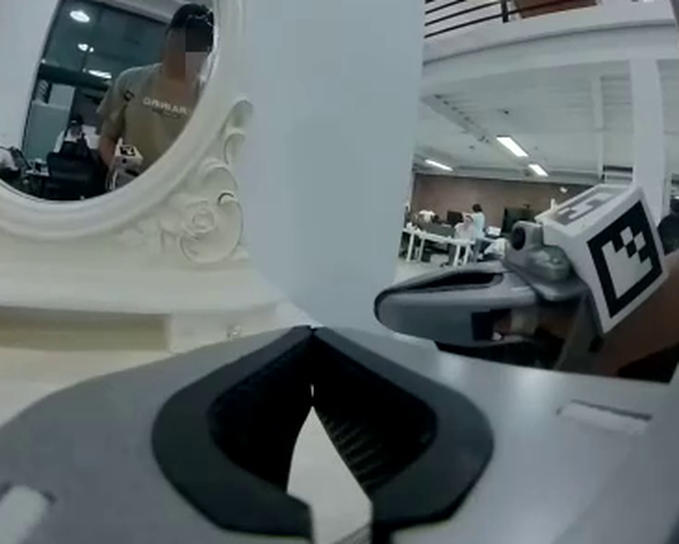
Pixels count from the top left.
Input: For this image, determine the depth of pixel x=171, y=197.
Options: 77.2 centimeters | 41.0 centimeters
Output: 41.0 centimeters
Input: What's the camera depth reading for pixel x=86, y=336?
Options: 16.1 centimeters | 3.6 centimeters | 34.1 centimeters | 7.6 centimeters
Output: 34.1 centimeters
Input: Give me the range from the camera to pixel x=390, y=19.
Options: 64.0 centimeters | 30.4 centimeters | 14.5 centimeters | 6.9 centimeters
Output: 64.0 centimeters
Input: Need depth of pixel x=431, y=320 from the camera.
Options: 8.5 centimeters | 40.4 centimeters | 18.5 centimeters
Output: 18.5 centimeters
Input: I want to know how far pixel x=538, y=38 is from the camera.
Options: 118.7 centimeters | 79.4 centimeters | 53.1 centimeters | 177.4 centimeters
Output: 177.4 centimeters
